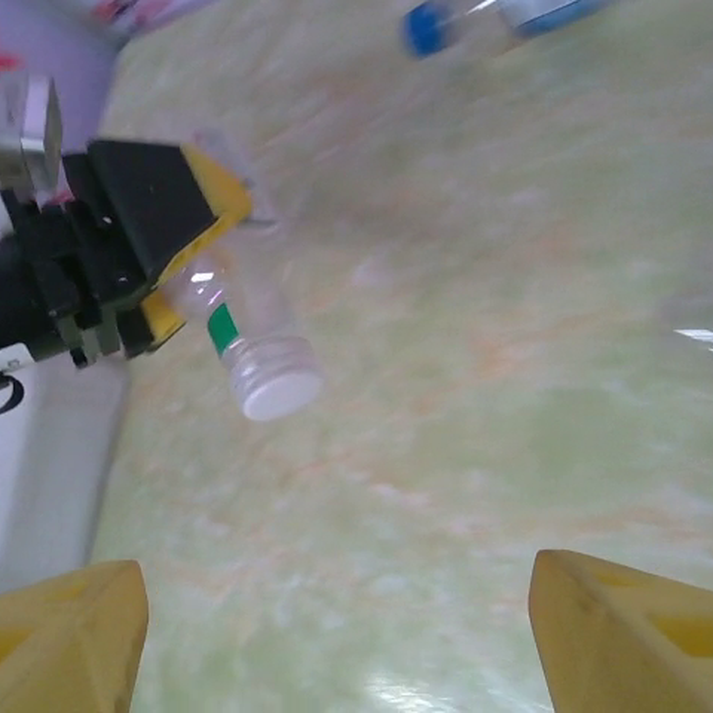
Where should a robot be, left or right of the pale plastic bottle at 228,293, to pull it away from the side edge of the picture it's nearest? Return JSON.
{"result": "right"}
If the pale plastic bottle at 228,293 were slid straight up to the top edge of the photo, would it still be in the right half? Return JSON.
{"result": "no"}
